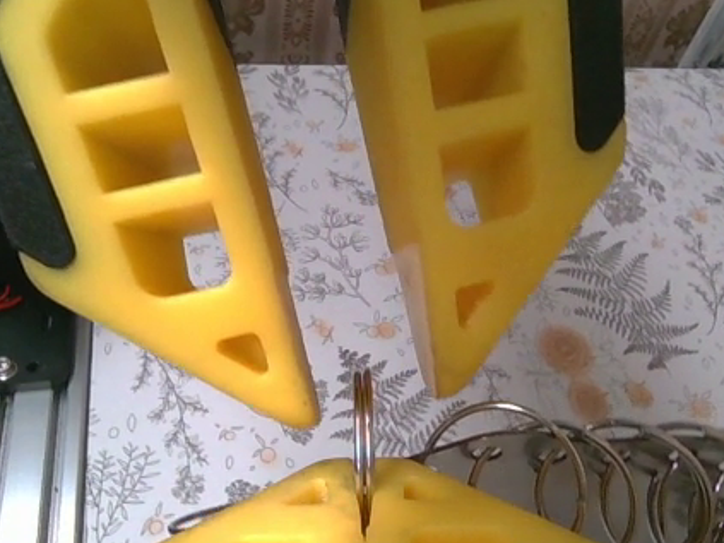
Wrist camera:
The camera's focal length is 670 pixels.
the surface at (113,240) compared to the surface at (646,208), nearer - The surface at (113,240)
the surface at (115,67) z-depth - 7.8 cm
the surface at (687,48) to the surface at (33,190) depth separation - 77.8 cm
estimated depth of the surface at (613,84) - 7.4 cm
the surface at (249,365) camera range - 8.3 cm
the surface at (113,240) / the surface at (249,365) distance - 2.2 cm
